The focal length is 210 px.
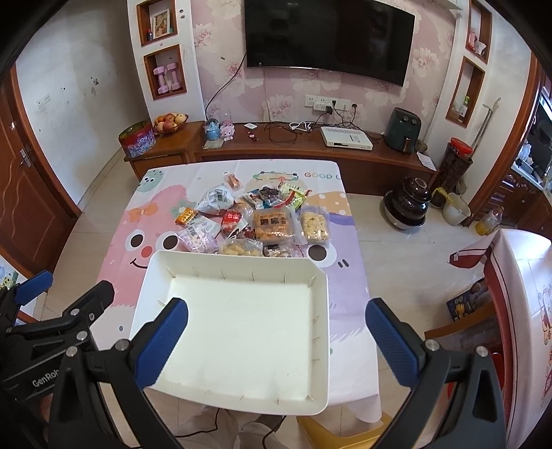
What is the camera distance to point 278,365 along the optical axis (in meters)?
0.313

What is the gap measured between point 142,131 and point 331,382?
142.3 cm

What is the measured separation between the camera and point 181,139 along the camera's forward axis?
1119mm

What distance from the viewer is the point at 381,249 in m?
1.223

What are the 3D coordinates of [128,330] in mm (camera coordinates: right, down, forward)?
(-316, 197, 334)

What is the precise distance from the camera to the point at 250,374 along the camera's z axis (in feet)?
0.992

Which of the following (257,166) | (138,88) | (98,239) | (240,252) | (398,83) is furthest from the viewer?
(138,88)

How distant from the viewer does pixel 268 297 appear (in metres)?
0.385

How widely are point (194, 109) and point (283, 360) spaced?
1551 mm

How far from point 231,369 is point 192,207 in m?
0.403

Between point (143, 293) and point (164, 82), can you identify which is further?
point (164, 82)

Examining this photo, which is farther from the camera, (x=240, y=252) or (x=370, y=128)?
(x=370, y=128)

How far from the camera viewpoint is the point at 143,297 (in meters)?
0.304

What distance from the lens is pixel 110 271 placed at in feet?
1.349

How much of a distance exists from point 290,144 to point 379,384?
1450 mm

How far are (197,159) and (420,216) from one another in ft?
5.029

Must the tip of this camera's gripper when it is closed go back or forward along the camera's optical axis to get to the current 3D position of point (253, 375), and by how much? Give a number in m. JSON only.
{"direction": "forward", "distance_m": 0.173}

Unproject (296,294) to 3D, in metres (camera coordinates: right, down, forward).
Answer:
(0.037, 0.106, 0.388)

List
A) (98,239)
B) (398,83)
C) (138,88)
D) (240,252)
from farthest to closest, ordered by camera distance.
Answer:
1. (138,88)
2. (98,239)
3. (398,83)
4. (240,252)

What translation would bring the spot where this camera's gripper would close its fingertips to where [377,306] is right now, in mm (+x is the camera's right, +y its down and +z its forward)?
(49, -3, -37)

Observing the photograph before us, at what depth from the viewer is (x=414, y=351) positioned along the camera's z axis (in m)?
0.061

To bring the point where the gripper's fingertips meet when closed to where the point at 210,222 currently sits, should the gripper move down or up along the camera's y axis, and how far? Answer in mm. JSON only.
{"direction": "up", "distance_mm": 71}

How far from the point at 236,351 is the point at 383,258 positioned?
3.708 ft

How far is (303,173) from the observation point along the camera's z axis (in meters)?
0.595

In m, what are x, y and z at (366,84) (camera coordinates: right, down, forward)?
(0.630, -1.077, 1.098)

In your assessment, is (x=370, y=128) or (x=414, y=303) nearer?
(x=414, y=303)

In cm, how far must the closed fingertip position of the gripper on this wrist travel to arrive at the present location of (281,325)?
25.5
